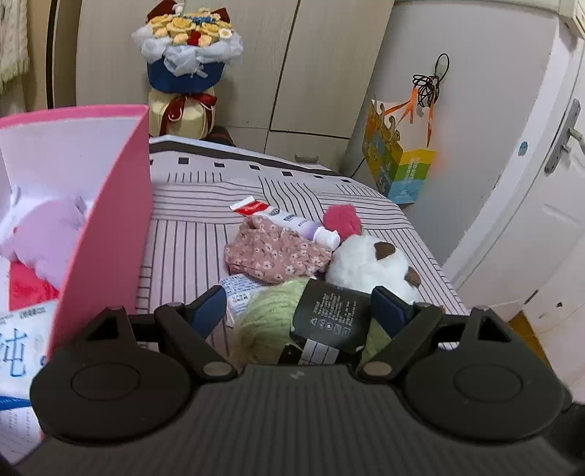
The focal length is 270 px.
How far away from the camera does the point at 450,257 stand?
60.7 cm

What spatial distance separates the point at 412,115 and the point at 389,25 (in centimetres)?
51.9

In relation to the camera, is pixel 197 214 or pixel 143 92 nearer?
pixel 197 214

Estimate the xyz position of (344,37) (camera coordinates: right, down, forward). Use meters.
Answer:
(0.169, -0.651, 0.768)

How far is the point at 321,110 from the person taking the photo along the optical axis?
0.949 metres

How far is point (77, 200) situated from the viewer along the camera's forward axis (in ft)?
0.697

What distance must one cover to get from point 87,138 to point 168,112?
45.7 centimetres

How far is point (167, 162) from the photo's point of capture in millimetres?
348

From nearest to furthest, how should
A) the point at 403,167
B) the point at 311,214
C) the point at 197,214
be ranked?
the point at 197,214 < the point at 311,214 < the point at 403,167

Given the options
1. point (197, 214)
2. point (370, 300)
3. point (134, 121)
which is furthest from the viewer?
point (197, 214)

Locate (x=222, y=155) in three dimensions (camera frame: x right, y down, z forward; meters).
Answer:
(-0.115, -0.112, 0.412)

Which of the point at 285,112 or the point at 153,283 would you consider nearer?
the point at 153,283

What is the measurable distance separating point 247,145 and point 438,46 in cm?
73.8

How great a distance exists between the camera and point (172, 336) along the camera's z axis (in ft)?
0.239

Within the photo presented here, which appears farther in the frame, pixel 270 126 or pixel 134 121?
pixel 270 126

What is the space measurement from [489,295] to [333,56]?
1.037 meters

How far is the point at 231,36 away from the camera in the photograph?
0.513 metres

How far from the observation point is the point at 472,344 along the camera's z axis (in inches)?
2.39

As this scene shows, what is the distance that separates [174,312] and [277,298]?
7.2cm

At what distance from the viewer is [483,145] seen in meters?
0.499

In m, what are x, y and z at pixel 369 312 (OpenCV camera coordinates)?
(0.040, 0.046, 0.137)

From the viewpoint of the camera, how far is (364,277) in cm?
19.8

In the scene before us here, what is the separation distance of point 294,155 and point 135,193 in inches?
35.70
